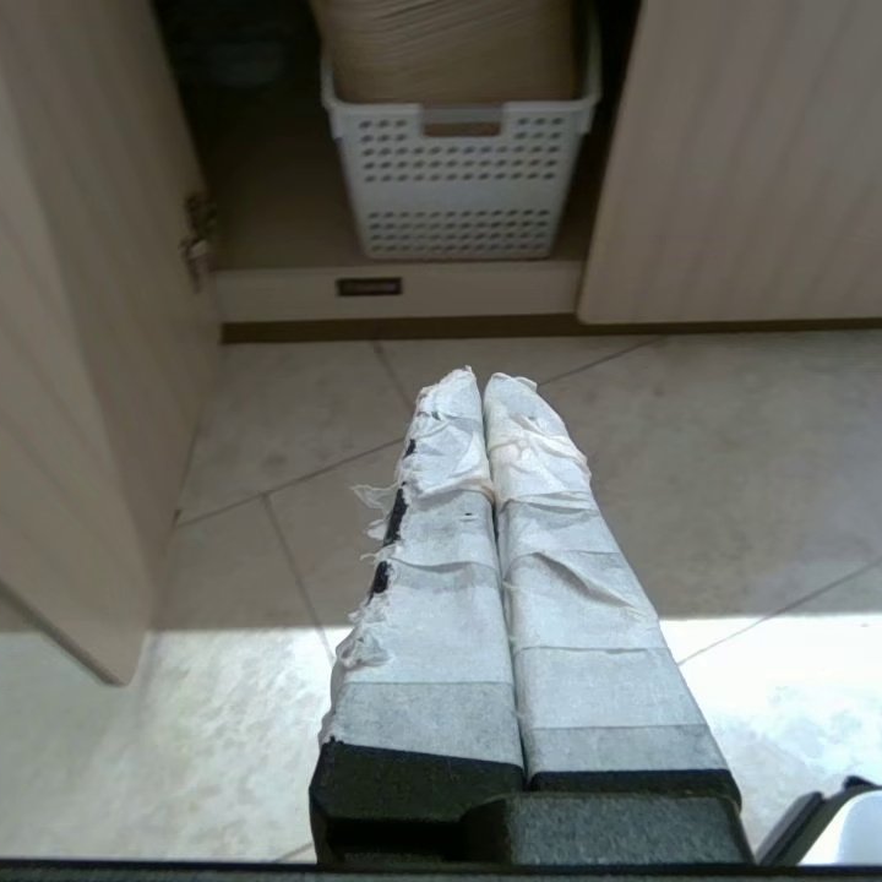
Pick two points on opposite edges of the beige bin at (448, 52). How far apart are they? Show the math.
Real size ≈ 23.6 cm
Opposite edges: (327, 52), (573, 52)
Apparent size = 573 − 327 = 246 px
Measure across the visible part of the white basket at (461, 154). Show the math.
Real size ≈ 23.3 cm
Opposite edges: (343, 167), (579, 142)
Apparent size = √((579 − 343)² + (167 − 142)²) = 237 px
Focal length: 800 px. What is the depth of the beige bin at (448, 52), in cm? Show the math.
Distance = focal length × real size ÷ apparent size = 800 × 23.6 ÷ 246 = 76.7 cm
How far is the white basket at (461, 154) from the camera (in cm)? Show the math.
Distance = focal length × real size ÷ apparent size = 800 × 23.3 ÷ 237 = 78.6 cm
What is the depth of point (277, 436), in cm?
86.8
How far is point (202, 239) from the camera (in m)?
0.789
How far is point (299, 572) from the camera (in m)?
0.782
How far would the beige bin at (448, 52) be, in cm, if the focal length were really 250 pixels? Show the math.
Distance = focal length × real size ÷ apparent size = 250 × 23.6 ÷ 246 = 24.0 cm
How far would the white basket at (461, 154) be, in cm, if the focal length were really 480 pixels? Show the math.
Distance = focal length × real size ÷ apparent size = 480 × 23.3 ÷ 237 = 47.2 cm
